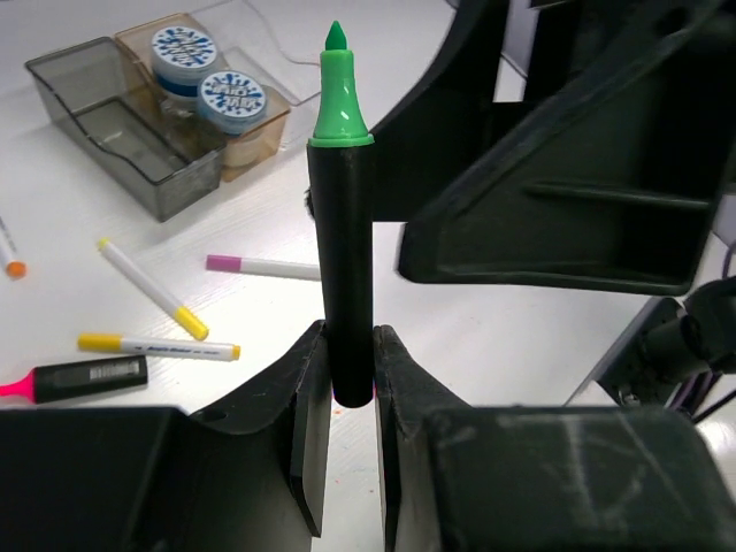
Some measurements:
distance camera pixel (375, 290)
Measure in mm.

457 millimetres

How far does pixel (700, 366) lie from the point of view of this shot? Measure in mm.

476 millimetres

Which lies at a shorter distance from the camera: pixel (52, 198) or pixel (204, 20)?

pixel (52, 198)

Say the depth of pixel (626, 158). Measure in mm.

118 millimetres

